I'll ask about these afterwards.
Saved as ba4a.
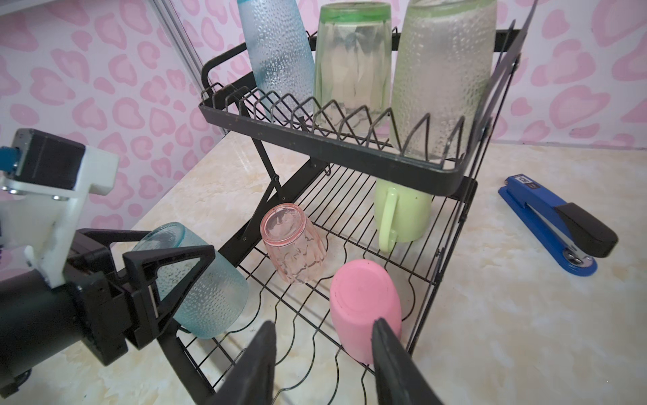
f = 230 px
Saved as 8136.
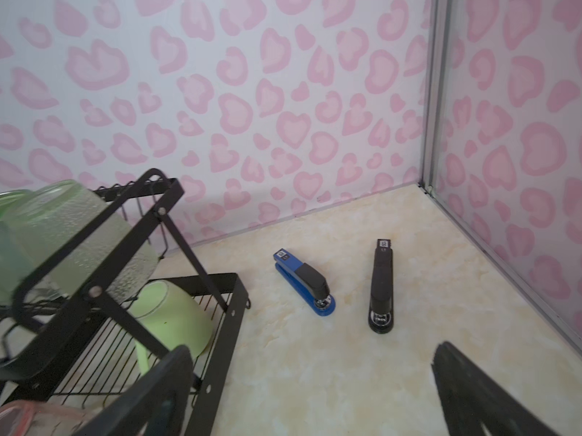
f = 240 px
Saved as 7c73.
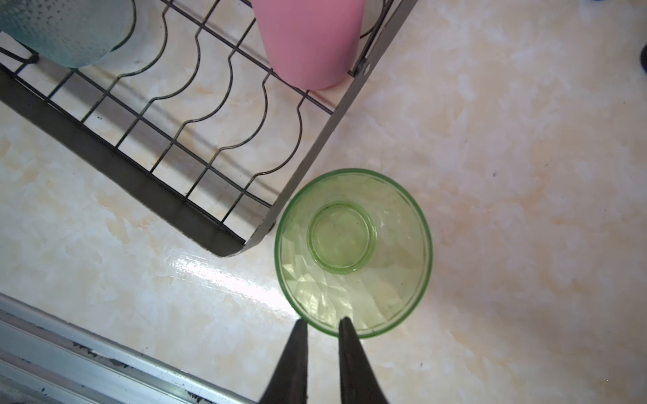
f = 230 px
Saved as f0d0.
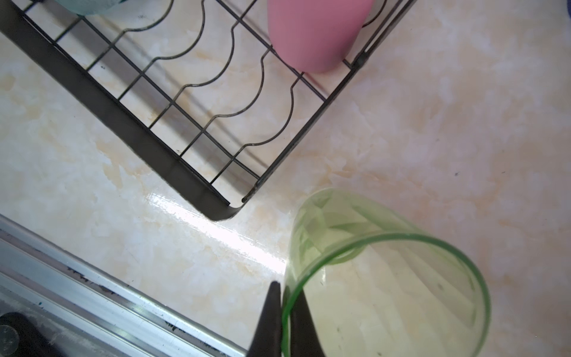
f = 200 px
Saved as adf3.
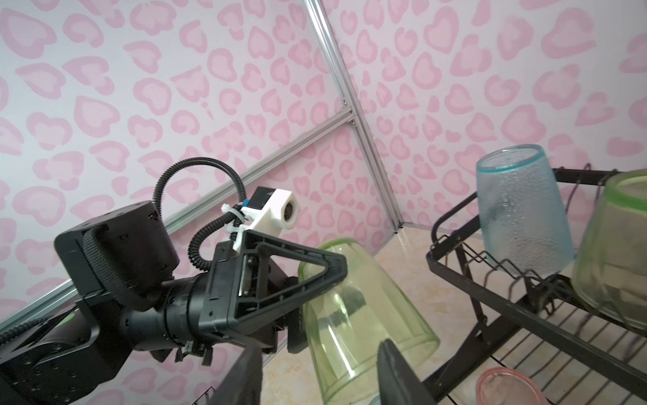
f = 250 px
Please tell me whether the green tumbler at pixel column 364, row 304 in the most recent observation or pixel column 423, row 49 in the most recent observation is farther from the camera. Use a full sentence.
The farther one is pixel column 423, row 49 in the most recent observation.
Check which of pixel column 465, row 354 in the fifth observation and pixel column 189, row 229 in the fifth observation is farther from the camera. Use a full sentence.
The more distant is pixel column 189, row 229 in the fifth observation.
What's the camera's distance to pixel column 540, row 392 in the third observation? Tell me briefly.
Looks like 202 millimetres.
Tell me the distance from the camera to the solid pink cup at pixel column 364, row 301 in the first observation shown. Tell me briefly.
200 millimetres, roughly.
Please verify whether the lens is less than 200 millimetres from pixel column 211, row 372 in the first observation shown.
no
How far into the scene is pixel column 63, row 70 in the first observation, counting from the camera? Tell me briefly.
The depth is 469 millimetres.
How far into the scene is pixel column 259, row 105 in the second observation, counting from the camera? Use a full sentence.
The camera is 495 millimetres from pixel column 259, row 105 in the second observation.
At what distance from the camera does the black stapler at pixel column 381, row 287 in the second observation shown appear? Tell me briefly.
331 millimetres.
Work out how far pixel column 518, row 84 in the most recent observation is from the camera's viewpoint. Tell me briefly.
469 millimetres, roughly.
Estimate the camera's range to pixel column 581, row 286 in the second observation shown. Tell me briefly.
298 millimetres, roughly.
